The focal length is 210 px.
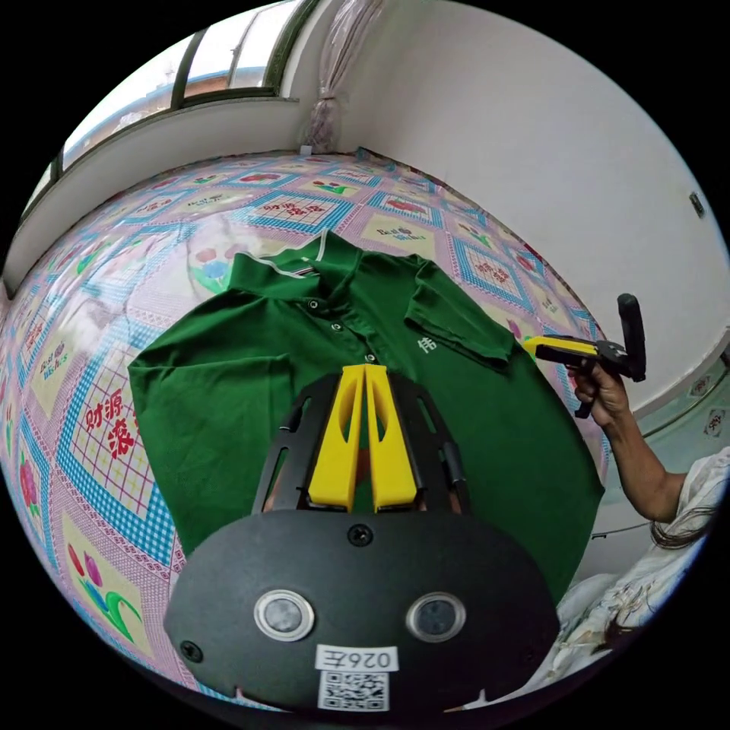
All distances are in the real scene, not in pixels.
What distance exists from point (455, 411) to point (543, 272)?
3.219ft

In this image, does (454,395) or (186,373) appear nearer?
(186,373)

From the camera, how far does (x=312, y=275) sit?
0.936 feet

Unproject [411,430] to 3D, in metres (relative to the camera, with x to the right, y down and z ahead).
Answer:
(0.017, 0.024, 0.084)

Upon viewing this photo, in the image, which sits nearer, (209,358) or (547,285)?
(209,358)

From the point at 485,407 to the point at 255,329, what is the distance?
0.314 m

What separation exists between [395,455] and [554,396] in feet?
1.434

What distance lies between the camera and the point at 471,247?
0.564 metres

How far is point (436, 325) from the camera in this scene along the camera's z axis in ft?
1.024

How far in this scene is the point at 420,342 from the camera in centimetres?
29.2

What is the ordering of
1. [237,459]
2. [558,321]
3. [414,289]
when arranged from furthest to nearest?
1. [558,321]
2. [414,289]
3. [237,459]

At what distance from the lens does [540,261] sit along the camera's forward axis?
0.749 metres

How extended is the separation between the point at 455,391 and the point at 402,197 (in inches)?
32.30

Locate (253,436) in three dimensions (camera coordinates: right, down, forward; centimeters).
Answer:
(-10.8, 6.1, 17.9)

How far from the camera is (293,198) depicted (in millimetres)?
461

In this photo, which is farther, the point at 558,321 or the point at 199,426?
the point at 558,321

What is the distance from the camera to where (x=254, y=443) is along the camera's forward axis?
6.93 inches

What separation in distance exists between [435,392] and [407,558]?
0.231 m

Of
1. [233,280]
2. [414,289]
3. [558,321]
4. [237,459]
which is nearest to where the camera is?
[237,459]

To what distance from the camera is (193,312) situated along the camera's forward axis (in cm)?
21.0

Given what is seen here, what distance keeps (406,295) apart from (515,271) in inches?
22.74

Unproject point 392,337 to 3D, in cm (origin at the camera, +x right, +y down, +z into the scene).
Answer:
(3.1, -4.5, 28.0)

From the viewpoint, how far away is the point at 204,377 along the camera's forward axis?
7.40 inches
